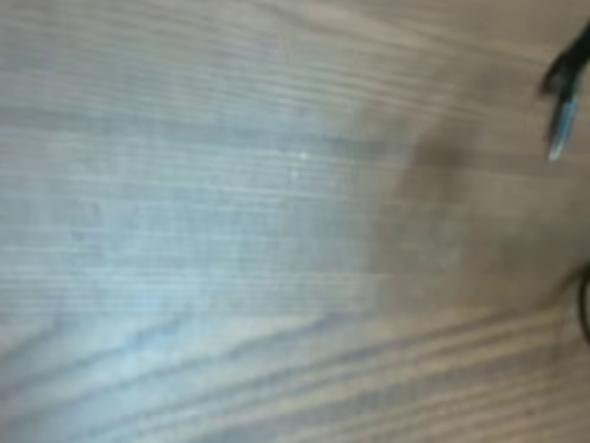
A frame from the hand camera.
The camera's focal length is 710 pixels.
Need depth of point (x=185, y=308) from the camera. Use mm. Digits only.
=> 329
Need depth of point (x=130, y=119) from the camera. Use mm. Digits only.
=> 338
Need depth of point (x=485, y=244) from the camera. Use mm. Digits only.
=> 386
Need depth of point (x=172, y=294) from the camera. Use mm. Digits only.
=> 329
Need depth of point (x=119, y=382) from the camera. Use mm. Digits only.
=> 315
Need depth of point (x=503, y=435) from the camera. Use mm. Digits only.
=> 367
